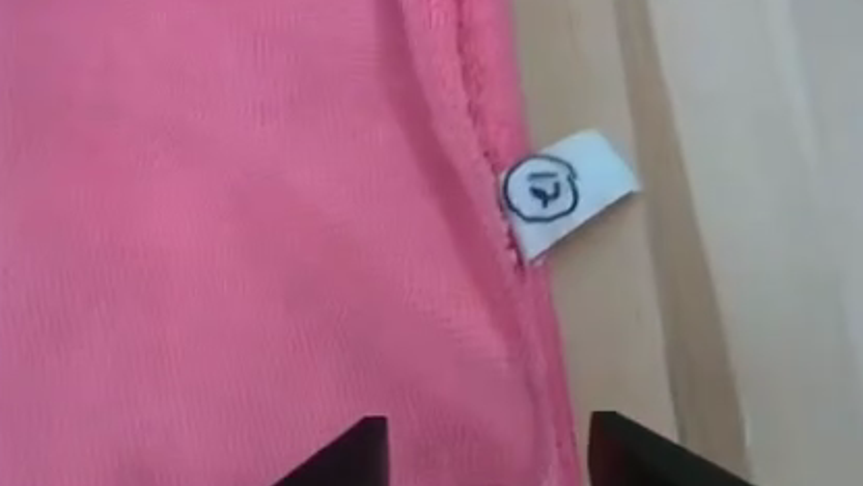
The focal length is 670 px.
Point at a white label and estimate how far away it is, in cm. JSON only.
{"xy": [563, 185], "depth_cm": 15.5}
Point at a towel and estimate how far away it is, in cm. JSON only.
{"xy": [235, 277], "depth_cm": 15.8}
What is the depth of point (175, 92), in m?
0.166
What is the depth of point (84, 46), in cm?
17.0
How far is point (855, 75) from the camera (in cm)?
16.2
